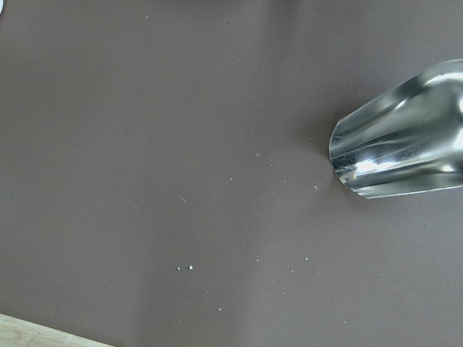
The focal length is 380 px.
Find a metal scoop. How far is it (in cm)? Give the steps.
Position in the image: (430, 135)
Endpoints: (412, 79), (427, 190)
Size in pixels = √((427 - 412)² + (190 - 79)²) = 112 px
Actual size ≈ 9.1 cm
Depth = focal length · actual size / size in pixels = 380 · 9.1 / 112 = 30.9 cm
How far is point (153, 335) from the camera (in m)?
0.341
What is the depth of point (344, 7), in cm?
34.9
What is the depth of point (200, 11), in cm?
35.9
